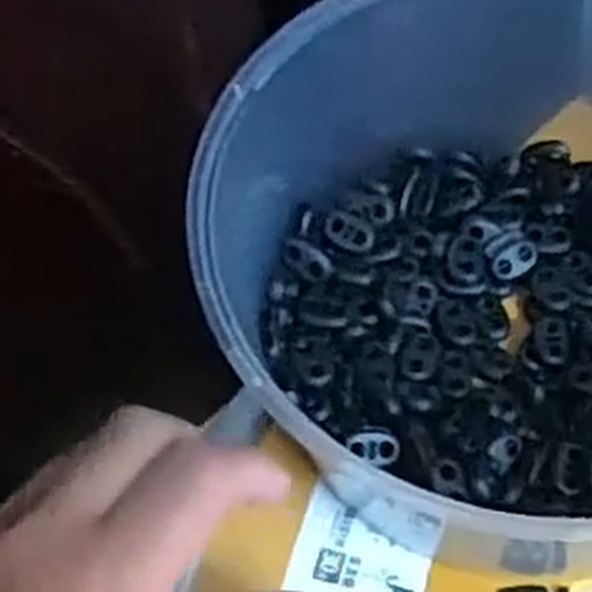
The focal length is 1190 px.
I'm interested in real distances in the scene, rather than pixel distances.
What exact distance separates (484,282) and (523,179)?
0.053 metres

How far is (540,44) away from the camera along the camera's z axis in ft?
1.667

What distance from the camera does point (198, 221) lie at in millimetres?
389

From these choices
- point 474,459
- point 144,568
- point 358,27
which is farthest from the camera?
point 358,27

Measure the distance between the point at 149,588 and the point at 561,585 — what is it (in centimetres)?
16.2

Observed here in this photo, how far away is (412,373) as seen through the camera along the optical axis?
44.2 cm

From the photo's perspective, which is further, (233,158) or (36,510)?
(233,158)

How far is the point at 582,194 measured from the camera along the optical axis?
48.8 centimetres

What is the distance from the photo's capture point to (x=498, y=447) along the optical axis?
1.357 ft

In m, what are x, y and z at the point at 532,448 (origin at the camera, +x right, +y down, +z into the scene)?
(0.085, 0.054, 0.418)

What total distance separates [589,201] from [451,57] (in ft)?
0.262

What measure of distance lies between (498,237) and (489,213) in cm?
1.2

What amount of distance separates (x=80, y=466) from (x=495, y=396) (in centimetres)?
17.1

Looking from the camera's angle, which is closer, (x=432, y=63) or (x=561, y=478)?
(x=561, y=478)

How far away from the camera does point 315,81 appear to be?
44.7 cm

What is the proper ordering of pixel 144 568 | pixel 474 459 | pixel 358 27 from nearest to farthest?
pixel 144 568 → pixel 474 459 → pixel 358 27

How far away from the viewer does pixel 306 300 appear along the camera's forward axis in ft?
1.480

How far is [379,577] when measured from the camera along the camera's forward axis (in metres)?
0.420

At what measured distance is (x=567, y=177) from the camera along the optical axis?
0.494 m

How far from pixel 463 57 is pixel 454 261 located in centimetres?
8.5

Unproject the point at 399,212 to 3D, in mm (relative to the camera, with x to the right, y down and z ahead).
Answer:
(42, -33, 481)

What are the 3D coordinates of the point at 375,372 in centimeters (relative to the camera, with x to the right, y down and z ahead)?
(2.9, 2.8, 43.7)

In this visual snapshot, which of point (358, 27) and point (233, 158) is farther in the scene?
point (358, 27)
